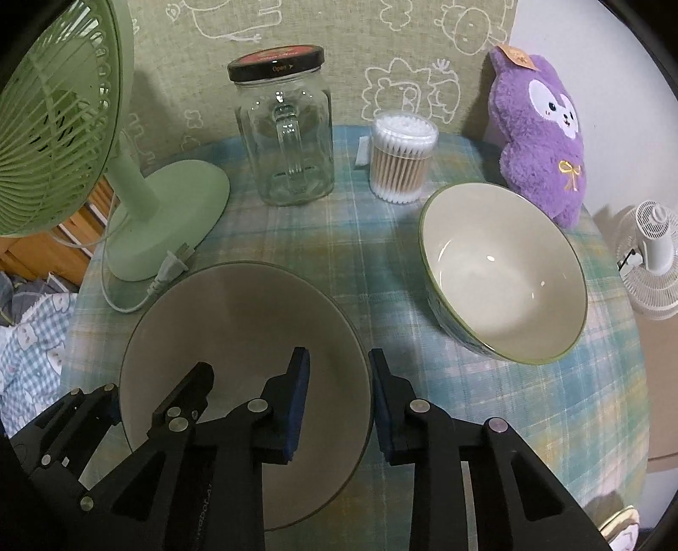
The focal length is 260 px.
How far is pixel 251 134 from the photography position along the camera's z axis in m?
0.159

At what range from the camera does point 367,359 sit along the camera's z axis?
101 mm

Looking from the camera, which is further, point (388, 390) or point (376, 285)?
point (376, 285)

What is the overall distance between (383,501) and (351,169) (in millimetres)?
297

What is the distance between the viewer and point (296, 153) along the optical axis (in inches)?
6.90

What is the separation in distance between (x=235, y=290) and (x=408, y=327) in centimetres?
11.8

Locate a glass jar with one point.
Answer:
(287, 127)

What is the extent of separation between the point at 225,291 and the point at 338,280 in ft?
0.302

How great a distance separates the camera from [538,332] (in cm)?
13.2

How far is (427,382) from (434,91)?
12.58 inches

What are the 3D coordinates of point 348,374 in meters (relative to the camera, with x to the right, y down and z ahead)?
(0.005, 0.035, 0.106)

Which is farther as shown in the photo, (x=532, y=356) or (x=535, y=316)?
(x=535, y=316)

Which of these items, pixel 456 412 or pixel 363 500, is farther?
pixel 456 412

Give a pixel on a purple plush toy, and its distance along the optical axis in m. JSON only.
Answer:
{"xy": [538, 140], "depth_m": 0.169}

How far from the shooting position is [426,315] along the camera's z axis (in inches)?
7.18

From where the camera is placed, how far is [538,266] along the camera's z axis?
149 millimetres

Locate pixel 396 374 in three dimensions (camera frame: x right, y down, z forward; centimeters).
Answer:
(4.0, 5.5, 16.5)

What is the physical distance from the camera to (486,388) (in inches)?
6.12

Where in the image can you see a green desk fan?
[54, 127]

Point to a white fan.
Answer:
[653,258]

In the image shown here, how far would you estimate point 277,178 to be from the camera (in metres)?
0.199
